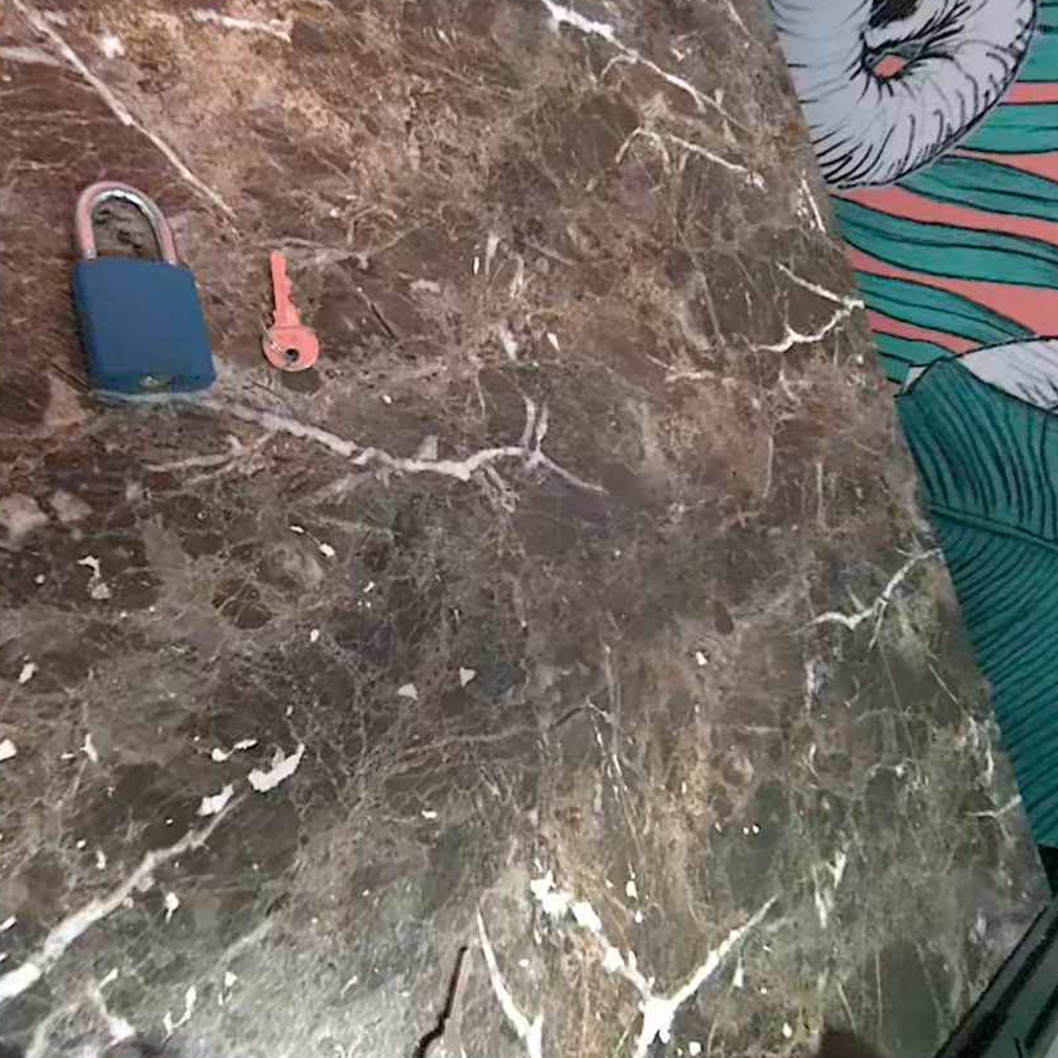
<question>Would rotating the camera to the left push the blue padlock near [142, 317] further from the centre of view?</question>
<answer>no</answer>
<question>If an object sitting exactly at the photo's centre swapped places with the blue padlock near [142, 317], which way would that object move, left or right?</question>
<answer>left</answer>
